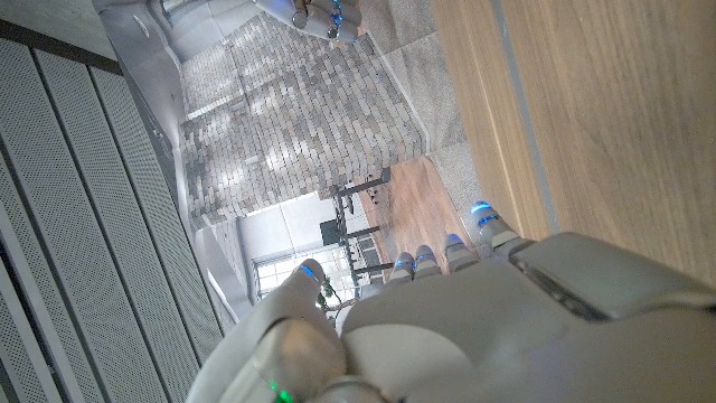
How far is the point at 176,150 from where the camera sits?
28.37 inches

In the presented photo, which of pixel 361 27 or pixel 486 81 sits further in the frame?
pixel 361 27

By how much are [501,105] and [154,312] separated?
1647mm

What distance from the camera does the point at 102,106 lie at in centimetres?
129.6

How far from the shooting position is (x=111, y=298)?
1110mm

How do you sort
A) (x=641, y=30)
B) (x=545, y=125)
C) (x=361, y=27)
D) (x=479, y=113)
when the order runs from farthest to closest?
1. (x=361, y=27)
2. (x=479, y=113)
3. (x=545, y=125)
4. (x=641, y=30)

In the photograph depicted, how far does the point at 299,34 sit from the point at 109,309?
133.3 cm

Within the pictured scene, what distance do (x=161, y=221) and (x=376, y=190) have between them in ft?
4.679

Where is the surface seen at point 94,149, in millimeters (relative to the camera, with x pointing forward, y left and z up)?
(1214, 1295, 290)

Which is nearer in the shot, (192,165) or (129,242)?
(192,165)

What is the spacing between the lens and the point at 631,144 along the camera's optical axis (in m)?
0.148

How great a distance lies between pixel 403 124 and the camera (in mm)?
578

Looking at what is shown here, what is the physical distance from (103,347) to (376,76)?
1.444 m

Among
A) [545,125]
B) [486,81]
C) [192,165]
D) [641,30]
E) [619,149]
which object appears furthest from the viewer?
[192,165]

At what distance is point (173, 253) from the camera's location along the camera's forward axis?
4.719 ft

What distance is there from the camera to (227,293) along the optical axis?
2.543ft

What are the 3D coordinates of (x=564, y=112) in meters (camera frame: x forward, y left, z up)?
(0.198, -0.164, 0.074)

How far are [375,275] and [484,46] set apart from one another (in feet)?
1.641

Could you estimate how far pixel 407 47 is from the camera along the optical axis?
0.543 meters

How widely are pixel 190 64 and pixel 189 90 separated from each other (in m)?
0.060

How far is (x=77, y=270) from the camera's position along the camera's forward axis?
1.031 metres

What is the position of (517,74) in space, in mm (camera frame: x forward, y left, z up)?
(252, -161, 130)

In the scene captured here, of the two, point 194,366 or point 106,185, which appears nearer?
point 106,185
